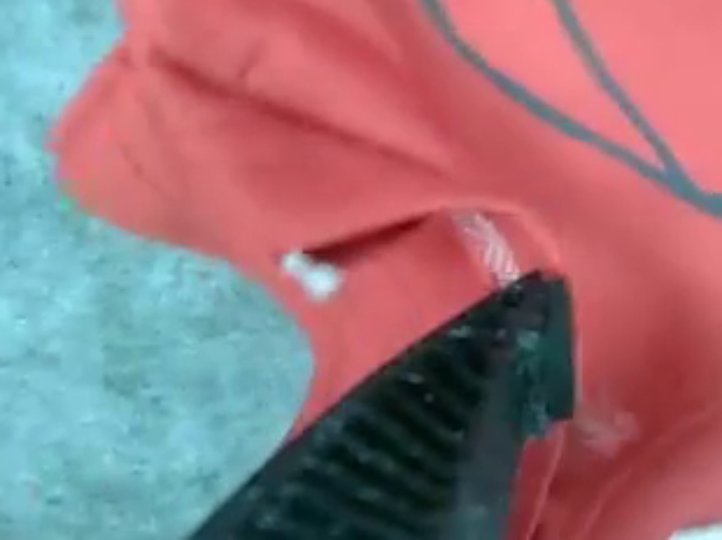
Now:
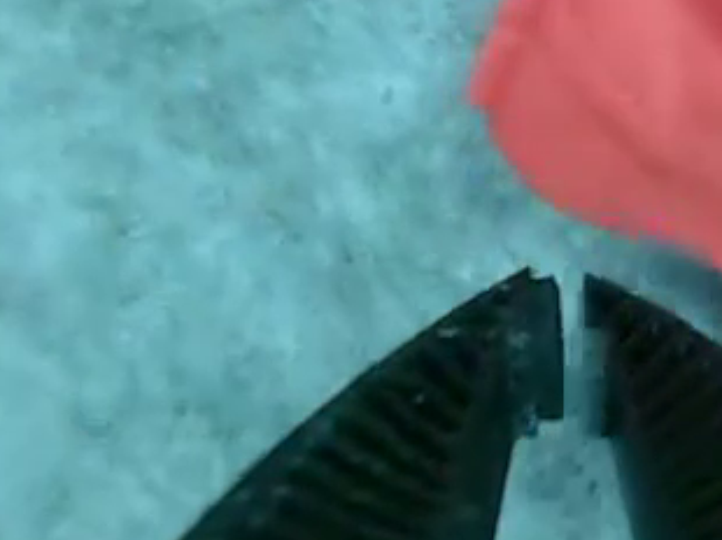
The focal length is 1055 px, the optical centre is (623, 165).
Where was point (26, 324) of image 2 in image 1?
out of view
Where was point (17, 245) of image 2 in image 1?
out of view
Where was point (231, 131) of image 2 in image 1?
out of view
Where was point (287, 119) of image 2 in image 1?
out of view
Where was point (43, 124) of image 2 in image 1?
out of view
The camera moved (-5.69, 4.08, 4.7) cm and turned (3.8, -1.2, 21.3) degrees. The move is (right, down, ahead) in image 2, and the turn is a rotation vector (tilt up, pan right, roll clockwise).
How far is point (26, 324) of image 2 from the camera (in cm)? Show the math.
Match in image 1: out of view, so can't triangulate
Depth by eye ~ 13.6 cm
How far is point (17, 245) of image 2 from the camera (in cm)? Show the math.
Match in image 1: out of view, so can't triangulate
Depth by eye ~ 13.2 cm
